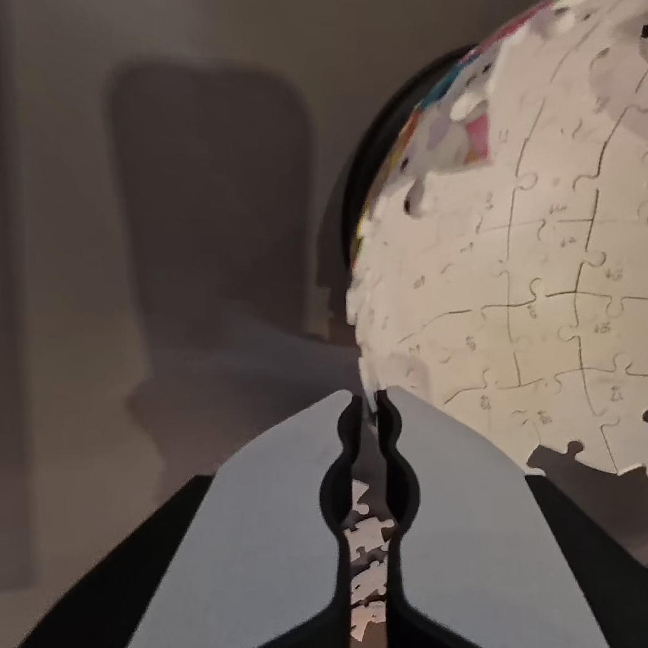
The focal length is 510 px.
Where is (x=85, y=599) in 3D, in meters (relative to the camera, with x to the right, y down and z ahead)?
(-0.034, 0.040, 0.069)

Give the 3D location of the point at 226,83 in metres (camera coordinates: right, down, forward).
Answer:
(-0.022, -0.054, 0.140)

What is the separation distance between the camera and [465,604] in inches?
2.44

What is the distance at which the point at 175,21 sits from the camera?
132 mm

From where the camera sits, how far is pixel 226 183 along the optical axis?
150 mm

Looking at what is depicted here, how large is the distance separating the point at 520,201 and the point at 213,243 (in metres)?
0.091

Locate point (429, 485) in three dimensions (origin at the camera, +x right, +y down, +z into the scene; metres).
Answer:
(0.019, 0.030, 0.087)

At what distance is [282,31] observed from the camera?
5.46 inches

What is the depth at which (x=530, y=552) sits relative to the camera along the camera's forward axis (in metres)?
0.070

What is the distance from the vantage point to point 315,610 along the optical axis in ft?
0.208

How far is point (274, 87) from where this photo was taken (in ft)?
0.472

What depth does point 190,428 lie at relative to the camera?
184 mm

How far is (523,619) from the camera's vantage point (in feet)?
0.194
